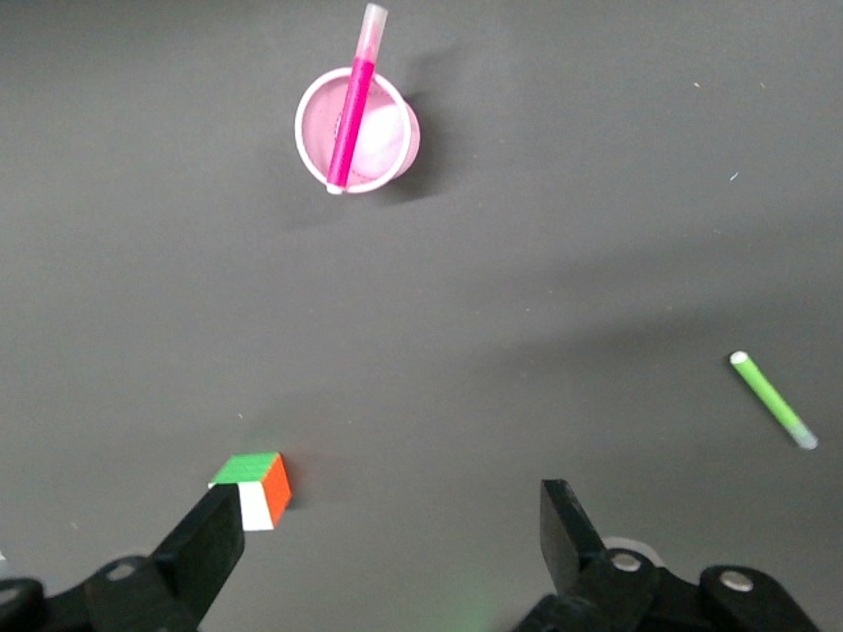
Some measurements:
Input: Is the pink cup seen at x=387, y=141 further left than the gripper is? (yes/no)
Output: Yes.
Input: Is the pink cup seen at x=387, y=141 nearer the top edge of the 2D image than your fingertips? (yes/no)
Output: Yes.
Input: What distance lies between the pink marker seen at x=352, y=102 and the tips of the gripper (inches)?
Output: 11.8 inches.
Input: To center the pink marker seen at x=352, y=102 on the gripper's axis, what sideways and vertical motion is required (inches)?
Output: Left 1.7 inches, then up 7.9 inches.
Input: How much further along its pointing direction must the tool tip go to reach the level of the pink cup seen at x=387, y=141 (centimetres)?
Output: 33.3 centimetres.
